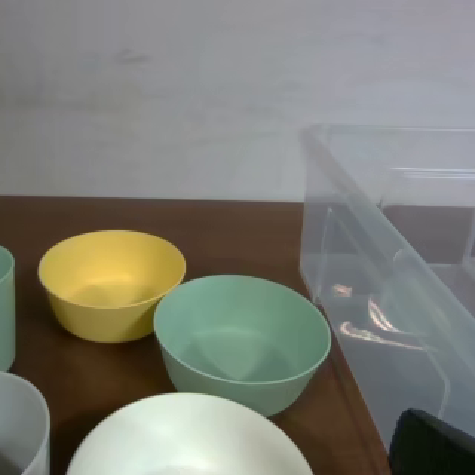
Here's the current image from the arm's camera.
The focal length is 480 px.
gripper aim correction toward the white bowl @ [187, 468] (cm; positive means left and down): [-1.2, 15.1]
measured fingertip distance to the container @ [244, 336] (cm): 29.9
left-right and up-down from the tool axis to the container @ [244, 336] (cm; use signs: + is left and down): [-6.1, 14.7]
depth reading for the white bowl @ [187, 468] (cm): 27.4
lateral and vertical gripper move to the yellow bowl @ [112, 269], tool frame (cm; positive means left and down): [5.2, 12.5]
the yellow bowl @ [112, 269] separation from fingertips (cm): 35.7
